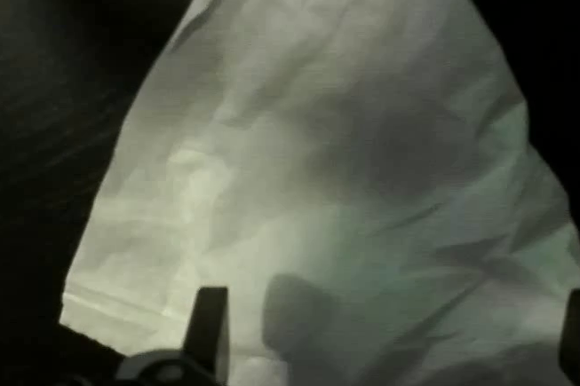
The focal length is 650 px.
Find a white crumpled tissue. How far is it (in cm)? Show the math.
Position in the image: (337, 182)
Edge pixels: (101, 186), (567, 200)
Apparent span = sqrt((567 - 101)**2 + (200 - 186)**2) = 466 px
True span ~ 12.6 cm
Distance = focal length * true span / apparent span = 650 * 12.6 / 466 = 17.6 cm
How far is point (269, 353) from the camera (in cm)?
18.8
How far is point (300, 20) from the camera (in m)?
0.16
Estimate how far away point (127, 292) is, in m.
0.20
